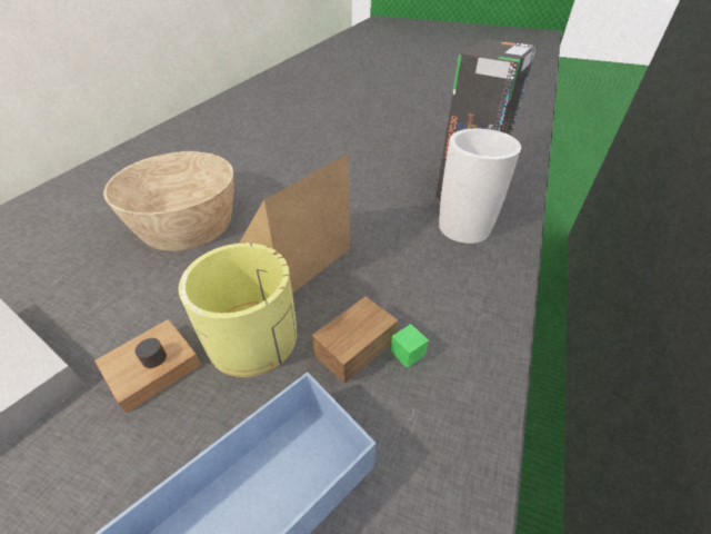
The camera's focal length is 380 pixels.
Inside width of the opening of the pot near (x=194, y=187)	12.9 centimeters
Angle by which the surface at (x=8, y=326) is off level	0 degrees
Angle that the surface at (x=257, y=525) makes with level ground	0 degrees
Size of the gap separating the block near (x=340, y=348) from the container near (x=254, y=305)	1.9 centimeters
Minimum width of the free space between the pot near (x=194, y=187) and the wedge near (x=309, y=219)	4.4 centimeters
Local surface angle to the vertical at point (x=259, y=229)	0 degrees
